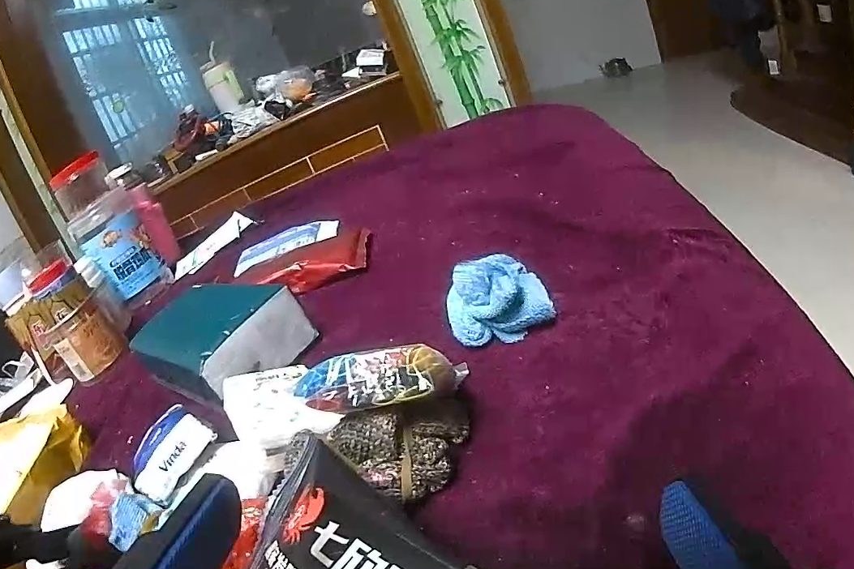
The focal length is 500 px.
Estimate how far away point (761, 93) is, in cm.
232.1
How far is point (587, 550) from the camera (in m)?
0.161
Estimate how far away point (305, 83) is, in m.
1.208
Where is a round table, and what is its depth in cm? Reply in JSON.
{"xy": [617, 272], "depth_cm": 28.8}
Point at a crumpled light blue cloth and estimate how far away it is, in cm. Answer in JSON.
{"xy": [495, 297], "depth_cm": 25.6}
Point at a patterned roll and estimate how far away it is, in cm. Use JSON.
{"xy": [382, 378], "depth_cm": 17.8}
